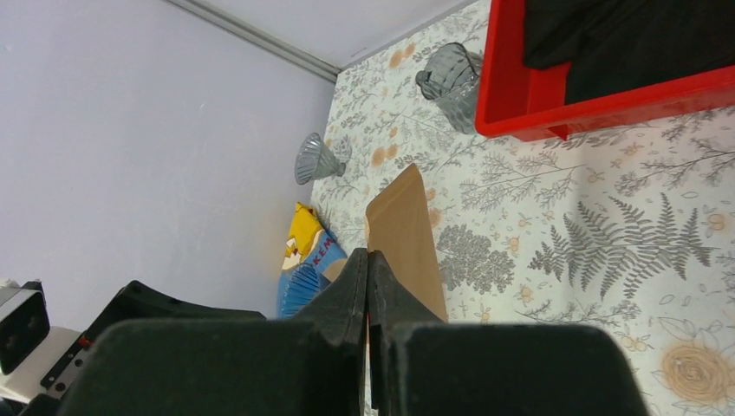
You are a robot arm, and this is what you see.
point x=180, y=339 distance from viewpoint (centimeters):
3.3
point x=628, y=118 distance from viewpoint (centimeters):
35.1
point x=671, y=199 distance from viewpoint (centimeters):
32.8
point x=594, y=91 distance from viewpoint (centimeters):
37.6
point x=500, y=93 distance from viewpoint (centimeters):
43.5
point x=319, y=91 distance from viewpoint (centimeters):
96.1
